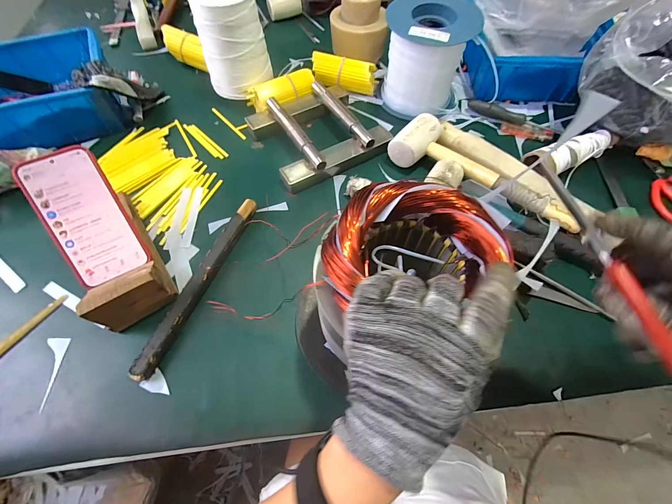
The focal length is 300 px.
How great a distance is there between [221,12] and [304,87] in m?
0.165

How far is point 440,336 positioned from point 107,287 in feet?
1.195

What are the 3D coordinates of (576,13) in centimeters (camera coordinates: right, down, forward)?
(38.4, -38.1, 48.3)

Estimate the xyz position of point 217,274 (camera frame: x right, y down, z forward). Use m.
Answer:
(-0.155, 0.030, 0.397)

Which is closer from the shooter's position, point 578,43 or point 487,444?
point 578,43

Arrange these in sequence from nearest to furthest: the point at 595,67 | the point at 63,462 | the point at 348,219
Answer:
the point at 348,219
the point at 63,462
the point at 595,67

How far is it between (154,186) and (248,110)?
0.230 metres

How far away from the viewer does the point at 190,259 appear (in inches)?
16.69

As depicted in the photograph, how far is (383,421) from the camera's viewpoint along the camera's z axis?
0.175m

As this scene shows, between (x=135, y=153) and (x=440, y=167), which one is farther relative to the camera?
(x=135, y=153)

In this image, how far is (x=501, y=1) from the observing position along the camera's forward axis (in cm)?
53.2

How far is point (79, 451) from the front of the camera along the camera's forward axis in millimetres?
316

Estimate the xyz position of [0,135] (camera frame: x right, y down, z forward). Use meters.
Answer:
(-0.540, -0.187, 0.486)

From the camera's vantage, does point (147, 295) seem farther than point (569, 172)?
No

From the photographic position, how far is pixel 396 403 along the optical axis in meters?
0.171

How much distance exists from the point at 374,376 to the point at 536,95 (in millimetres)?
662

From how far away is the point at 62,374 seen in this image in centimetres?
34.7

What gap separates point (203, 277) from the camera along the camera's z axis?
1.288ft

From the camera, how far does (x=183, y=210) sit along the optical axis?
0.460 metres

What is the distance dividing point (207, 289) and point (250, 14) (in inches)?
17.52

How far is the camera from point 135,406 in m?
0.338

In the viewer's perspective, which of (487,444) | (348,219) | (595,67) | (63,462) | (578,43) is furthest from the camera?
(487,444)

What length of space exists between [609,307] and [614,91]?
1.485 ft
